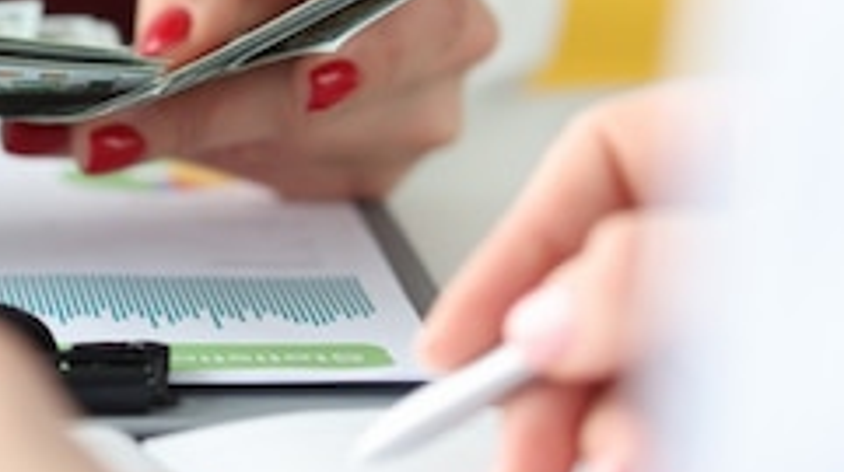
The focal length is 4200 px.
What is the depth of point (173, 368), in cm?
81.8
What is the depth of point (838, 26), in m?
0.506
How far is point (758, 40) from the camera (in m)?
0.511
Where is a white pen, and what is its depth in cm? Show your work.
Location: (446, 403)
Opposite edges: (358, 452), (523, 358)
Size in pixels = √((523 − 358)² + (452 − 358)²) = 190 px
Actual size ≈ 3.3 cm
Depth = focal length × actual size / size in pixels = 4200 × 3.3 / 190 = 72.9 cm
